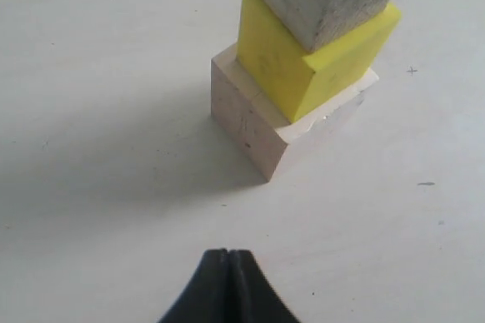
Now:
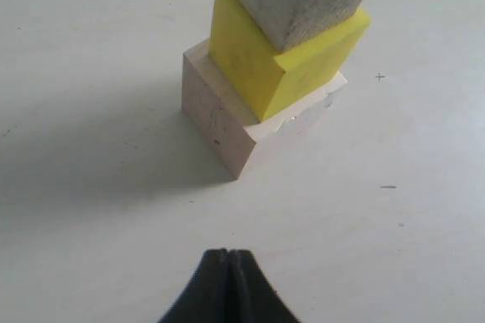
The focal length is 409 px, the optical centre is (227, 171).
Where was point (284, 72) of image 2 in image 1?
[314, 72]
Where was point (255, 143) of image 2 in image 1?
[286, 145]
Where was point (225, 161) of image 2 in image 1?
[256, 164]
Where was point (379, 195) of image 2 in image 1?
[417, 192]
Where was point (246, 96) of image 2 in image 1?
[275, 98]
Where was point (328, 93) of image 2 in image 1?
[360, 91]
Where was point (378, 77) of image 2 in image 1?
[411, 71]
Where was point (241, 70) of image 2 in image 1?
[270, 72]
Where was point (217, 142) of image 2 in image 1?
[247, 145]
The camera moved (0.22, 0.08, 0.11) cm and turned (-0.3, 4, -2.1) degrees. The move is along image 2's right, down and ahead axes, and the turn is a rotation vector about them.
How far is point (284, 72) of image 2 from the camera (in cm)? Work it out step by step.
Same point in image 1: (314, 72)
Lens distortion: small
Without the rotation = (314, 72) rotated by (0.3, -4, 2.1) degrees = (288, 74)
Parallax in x = 288 - 284 = 4 px, too small to triangulate
Depth ~ 20.3 cm
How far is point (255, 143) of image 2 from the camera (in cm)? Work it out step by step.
Same point in image 1: (286, 145)
Lens distortion: small
Without the rotation = (286, 145) rotated by (0.3, -4, 2.1) degrees = (258, 145)
Parallax in x = 258 - 255 = 3 px, too small to triangulate
Depth ~ 25.4 cm
